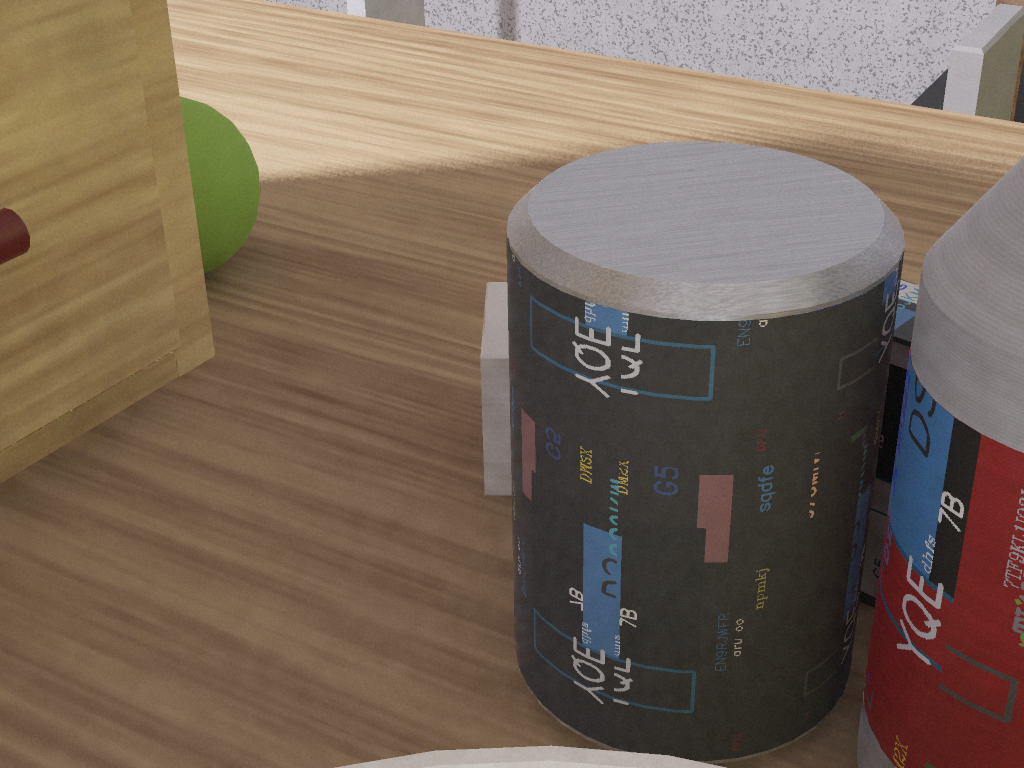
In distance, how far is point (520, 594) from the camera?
308 millimetres

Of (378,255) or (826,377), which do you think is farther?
(378,255)

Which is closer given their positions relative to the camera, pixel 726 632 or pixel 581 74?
pixel 726 632

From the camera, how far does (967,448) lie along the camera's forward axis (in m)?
0.238

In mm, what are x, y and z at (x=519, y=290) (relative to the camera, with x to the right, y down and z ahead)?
(1, -17, 269)

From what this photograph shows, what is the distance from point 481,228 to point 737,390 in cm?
29.2

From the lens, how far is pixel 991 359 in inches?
8.99

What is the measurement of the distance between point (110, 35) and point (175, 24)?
1.346 ft

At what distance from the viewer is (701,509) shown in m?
0.265

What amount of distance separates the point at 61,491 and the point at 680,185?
0.199 m

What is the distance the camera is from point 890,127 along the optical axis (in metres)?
0.616

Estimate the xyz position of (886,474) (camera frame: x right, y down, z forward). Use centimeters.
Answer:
(8.3, 2.0, 32.5)

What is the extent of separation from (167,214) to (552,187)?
0.175 m

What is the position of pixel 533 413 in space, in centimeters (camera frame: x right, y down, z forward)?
(0.4, 0.6, 27.7)

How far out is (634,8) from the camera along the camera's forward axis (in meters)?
2.766

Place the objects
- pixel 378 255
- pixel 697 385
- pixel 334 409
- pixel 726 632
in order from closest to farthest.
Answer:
pixel 697 385 → pixel 726 632 → pixel 334 409 → pixel 378 255

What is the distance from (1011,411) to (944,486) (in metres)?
0.022

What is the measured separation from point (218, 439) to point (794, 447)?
0.662 feet

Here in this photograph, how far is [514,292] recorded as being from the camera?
0.273 meters

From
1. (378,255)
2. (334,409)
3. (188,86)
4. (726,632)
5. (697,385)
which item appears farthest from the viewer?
(188,86)

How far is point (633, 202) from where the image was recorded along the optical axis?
276 millimetres

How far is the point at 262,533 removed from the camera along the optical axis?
374 mm
